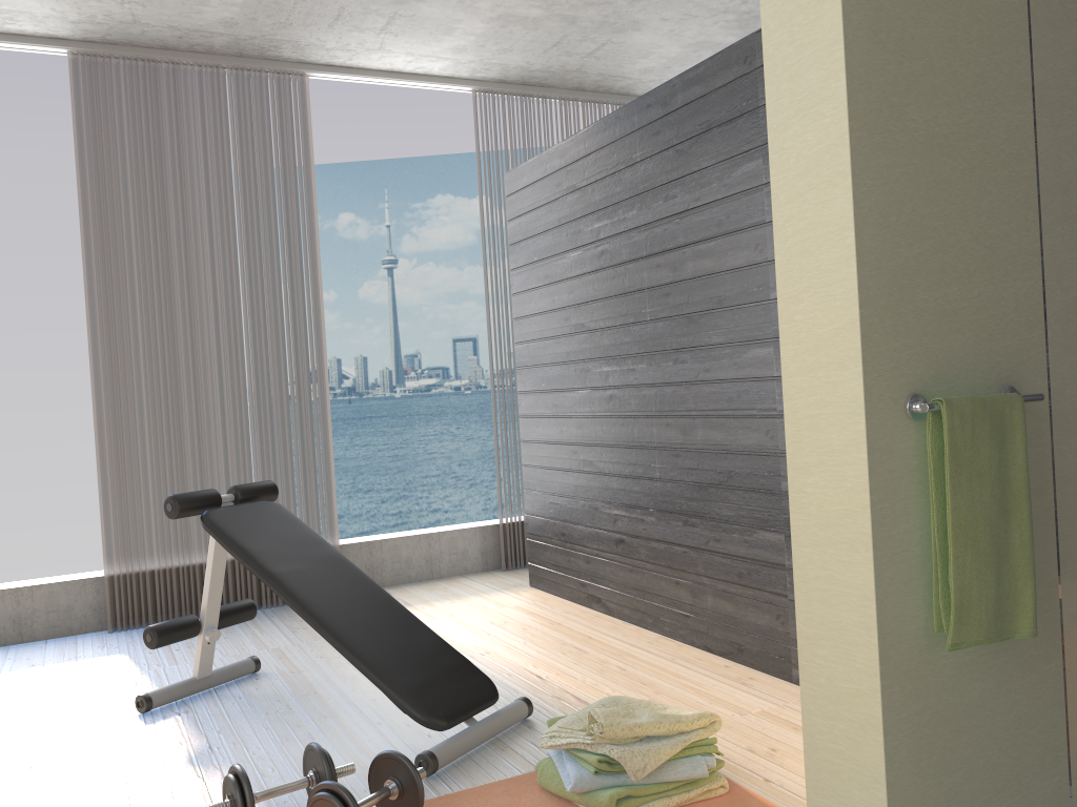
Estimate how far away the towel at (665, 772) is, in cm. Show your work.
Endpoints: (548, 755), (714, 763)
Real span ~ 42.6 cm
Apparent span = sqrt((714 - 548)**2 + (763 - 755)**2) = 166 px
Focal length ~ 930 px
Depth = focal length * real span / apparent span = 930 * 42.6 / 166 = 238.7 cm
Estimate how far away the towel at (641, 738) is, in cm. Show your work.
Endpoints: (541, 745), (720, 720)
Real span ~ 46.2 cm
Apparent span = sqrt((720 - 541)**2 + (745 - 720)**2) = 181 px
Depth = focal length * real span / apparent span = 930 * 46.2 / 181 = 237.4 cm
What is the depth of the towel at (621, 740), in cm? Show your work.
Endpoints: (541, 746), (721, 722)
Real span ~ 46.8 cm
Apparent span = sqrt((721 - 541)**2 + (746 - 722)**2) = 182 px
Depth = focal length * real span / apparent span = 930 * 46.8 / 182 = 239.1 cm
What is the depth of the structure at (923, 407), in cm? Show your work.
Endpoints: (906, 406), (1045, 396)
Real span ~ 24.5 cm
Apparent span = sqrt((1045 - 906)**2 + (406 - 396)**2) = 139 px
Depth = focal length * real span / apparent span = 930 * 24.5 / 139 = 163.9 cm
